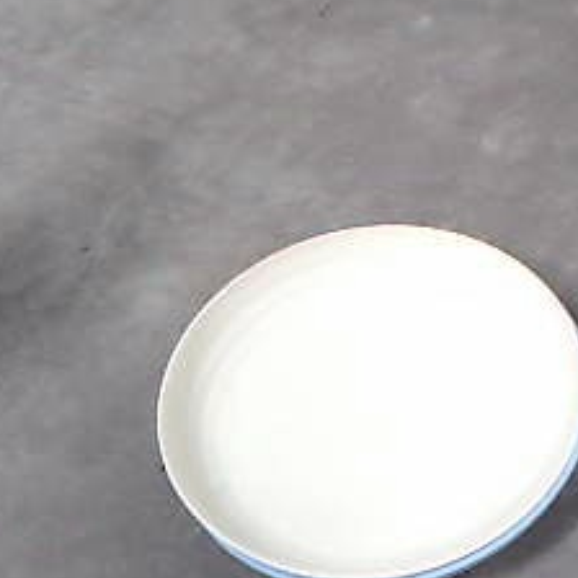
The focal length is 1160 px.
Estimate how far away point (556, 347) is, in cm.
55.0
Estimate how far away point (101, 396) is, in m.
0.61
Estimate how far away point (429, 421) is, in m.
0.55
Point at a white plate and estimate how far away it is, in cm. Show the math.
Pixel: (380, 396)
Edges: (201, 524), (549, 292)
Apparent span = sqrt((549 - 201)**2 + (524 - 292)**2) = 418 px
Actual span ~ 19.9 cm
Depth = focal length * actual span / apparent span = 1160 * 19.9 / 418 = 55.2 cm
